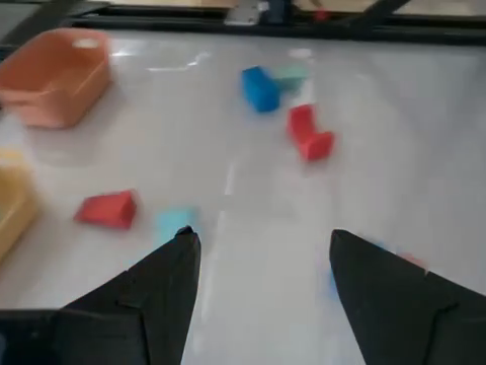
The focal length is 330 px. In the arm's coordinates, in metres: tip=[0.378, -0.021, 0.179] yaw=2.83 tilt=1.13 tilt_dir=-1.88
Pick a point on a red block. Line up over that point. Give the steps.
Red block: at (107, 211)
Going straight down, the gripper lands: below the image
Offset right in the image ~ -0.131 m
Offset up in the image ~ 0.134 m
Image right, in the arm's axes = (cos(yaw), sin(yaw)) = (cos(2.83), sin(2.83)) = (-0.952, 0.307)
Image up, in the arm's axes = (-sin(yaw), cos(yaw)) = (-0.307, -0.952)
Move = offset right * image right + offset up * image up = -0.131 * (-0.952, 0.307) + 0.134 * (-0.307, -0.952) = (0.084, -0.168) m
New position = tip + move = (0.378, -0.021) + (0.084, -0.168) = (0.462, -0.189) m
Distance to move = sqrt(0.084**2 + (-0.168)**2) = 0.188 m
Lined up to begin with (within 0.02 m)? 0.188 >= 0.02, so no
